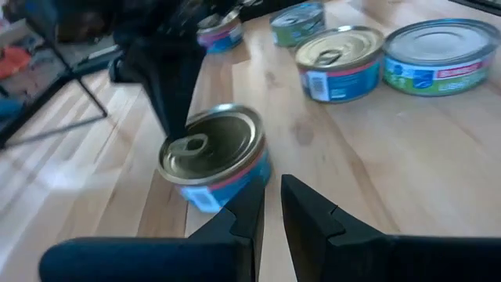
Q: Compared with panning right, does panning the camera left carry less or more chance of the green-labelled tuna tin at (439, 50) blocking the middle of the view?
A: Less.
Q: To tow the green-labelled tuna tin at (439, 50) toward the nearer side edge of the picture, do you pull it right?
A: Yes.
